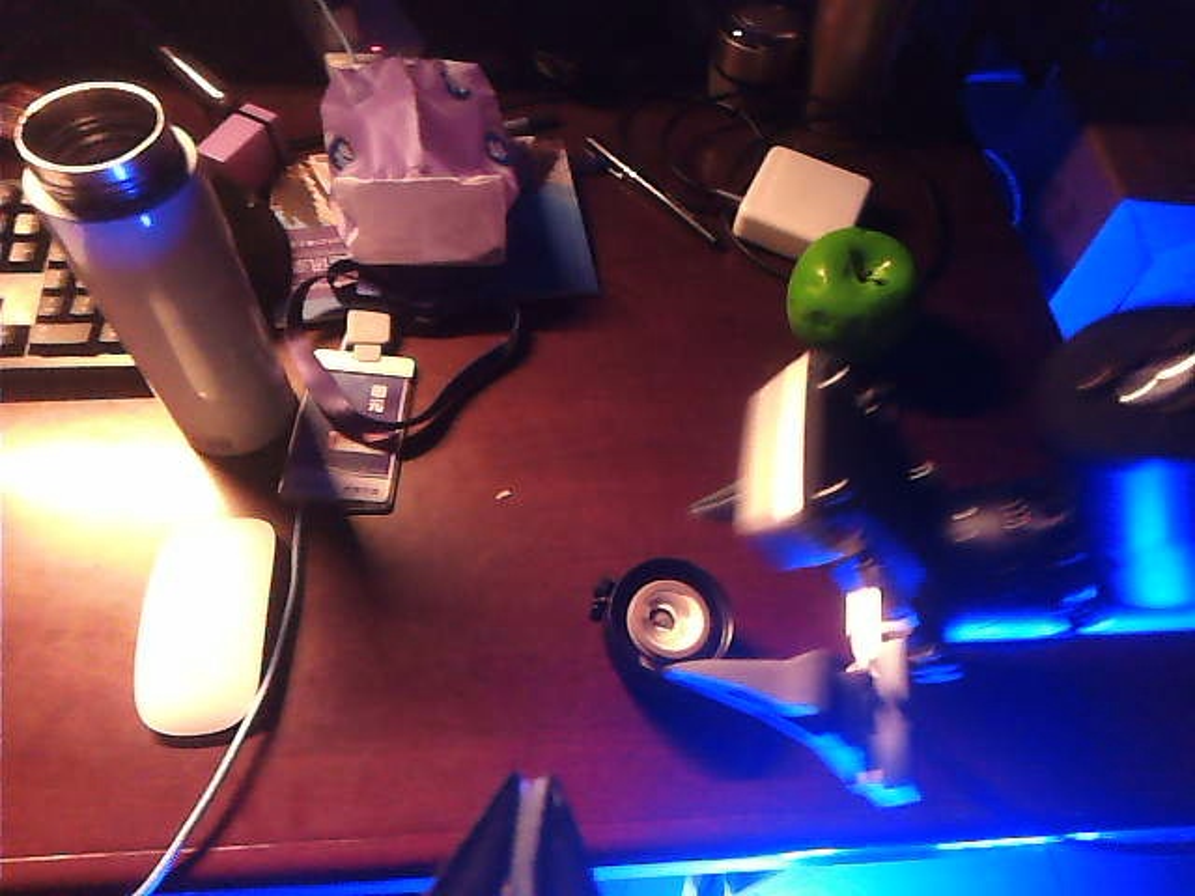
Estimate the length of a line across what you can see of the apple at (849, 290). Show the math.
Physical size ≈ 7.6 cm
Edges: (792, 271), (914, 312)
Size in pixels = √((914 - 792)² + (312 - 271)²) = 129 px
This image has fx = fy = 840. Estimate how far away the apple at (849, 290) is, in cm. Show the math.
Depth = focal length · physical size / size in pixels = 840 · 7.6 / 129 = 49.5 cm
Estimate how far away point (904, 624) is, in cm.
31.9
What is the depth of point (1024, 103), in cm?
75.9
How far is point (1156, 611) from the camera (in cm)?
27.9
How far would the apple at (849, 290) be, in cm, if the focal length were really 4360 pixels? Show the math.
Depth = focal length · physical size / size in pixels = 4360 · 7.6 / 129 = 256.9 cm
